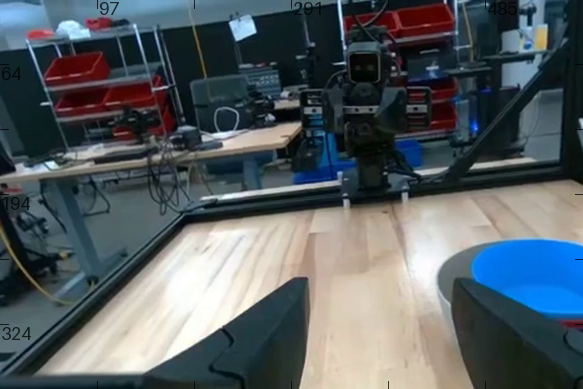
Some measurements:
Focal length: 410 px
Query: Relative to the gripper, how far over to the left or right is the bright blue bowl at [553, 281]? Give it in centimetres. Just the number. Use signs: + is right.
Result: 17.7
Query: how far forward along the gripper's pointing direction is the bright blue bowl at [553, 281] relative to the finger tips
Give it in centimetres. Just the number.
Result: 23.1
